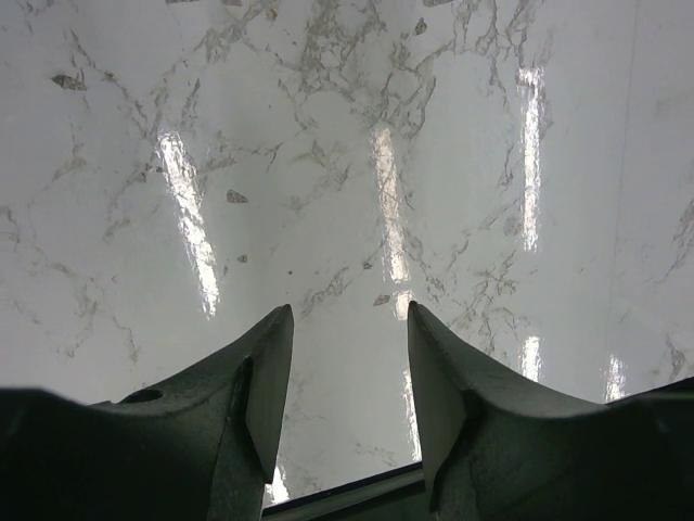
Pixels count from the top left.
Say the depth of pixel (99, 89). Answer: It's about 190 millimetres away.
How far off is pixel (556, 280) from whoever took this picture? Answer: 286 millimetres, roughly.
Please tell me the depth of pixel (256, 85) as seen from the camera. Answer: Estimated at 204 millimetres.
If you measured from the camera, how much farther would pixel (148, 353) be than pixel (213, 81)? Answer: Depth difference is 38 millimetres.
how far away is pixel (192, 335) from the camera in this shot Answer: 240 millimetres.
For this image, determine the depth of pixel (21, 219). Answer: I'd say 200 millimetres.
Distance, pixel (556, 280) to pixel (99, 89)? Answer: The distance is about 285 millimetres.
